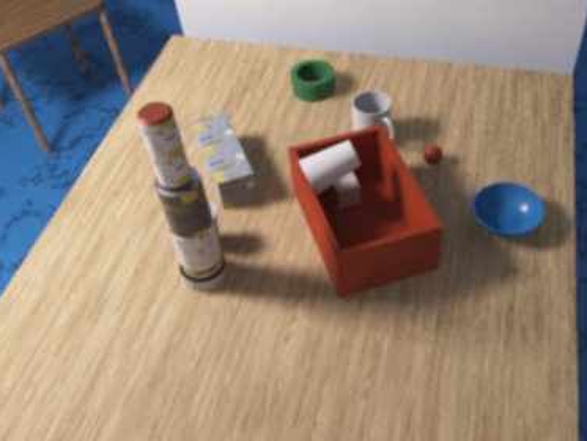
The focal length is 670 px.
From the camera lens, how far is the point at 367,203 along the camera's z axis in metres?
1.388

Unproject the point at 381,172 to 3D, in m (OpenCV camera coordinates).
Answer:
(0.188, -0.102, 1.430)

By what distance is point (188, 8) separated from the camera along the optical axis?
1.906m

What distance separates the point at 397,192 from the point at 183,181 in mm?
460

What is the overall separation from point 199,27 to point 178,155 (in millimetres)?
986

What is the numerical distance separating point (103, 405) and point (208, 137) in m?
0.591

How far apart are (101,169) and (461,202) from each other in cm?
78.3

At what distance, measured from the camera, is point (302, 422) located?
42.46 inches

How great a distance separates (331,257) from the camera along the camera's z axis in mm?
1194

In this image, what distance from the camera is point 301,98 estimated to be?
5.382 ft

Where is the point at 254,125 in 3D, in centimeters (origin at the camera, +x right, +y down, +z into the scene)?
(-8.8, -22.0, 159.6)

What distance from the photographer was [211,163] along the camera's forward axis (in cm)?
140.8

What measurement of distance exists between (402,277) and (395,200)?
20.0 cm

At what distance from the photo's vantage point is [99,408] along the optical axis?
113.8 centimetres

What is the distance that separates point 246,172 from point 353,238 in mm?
254

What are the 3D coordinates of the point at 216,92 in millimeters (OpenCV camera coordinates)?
(-184, -311, 1694)

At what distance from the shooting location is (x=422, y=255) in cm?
121.6

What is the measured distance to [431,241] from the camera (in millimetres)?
1194
